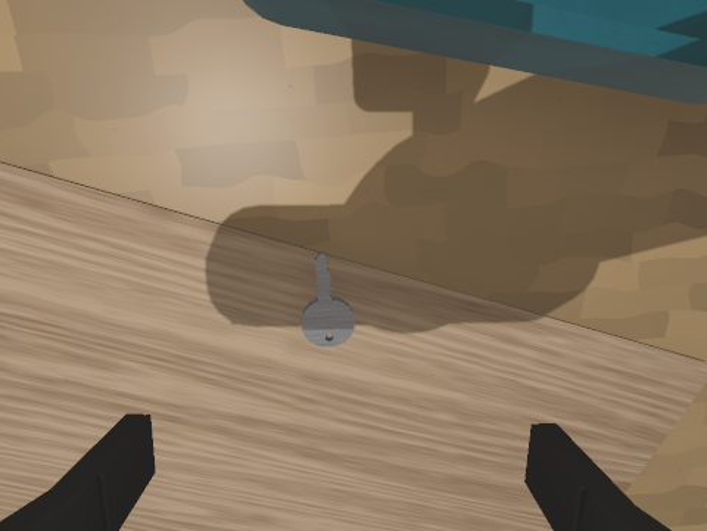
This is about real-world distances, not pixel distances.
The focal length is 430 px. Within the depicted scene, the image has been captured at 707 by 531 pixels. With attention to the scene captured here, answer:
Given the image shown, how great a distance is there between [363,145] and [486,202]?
62 mm

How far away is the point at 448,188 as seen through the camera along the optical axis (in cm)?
19.4

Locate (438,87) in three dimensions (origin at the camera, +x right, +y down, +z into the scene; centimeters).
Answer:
(3.4, -7.2, 17.8)

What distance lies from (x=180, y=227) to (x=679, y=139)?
0.727ft

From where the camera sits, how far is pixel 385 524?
0.264 meters

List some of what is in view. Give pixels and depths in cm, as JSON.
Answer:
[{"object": "key", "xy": [327, 311], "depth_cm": 20.5}]

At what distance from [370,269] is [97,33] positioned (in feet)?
0.474

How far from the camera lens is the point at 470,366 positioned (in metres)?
0.228

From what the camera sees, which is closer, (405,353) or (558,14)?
(558,14)

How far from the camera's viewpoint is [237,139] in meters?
0.177

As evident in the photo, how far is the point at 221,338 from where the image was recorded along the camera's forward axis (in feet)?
0.683

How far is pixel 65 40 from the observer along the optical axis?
15.8cm

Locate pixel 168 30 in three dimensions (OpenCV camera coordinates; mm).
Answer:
(-70, -89, 161)

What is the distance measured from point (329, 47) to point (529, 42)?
0.079m

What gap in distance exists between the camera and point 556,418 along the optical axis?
0.246 metres

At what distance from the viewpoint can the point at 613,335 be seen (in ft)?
0.753

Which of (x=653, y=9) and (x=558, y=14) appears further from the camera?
(x=653, y=9)
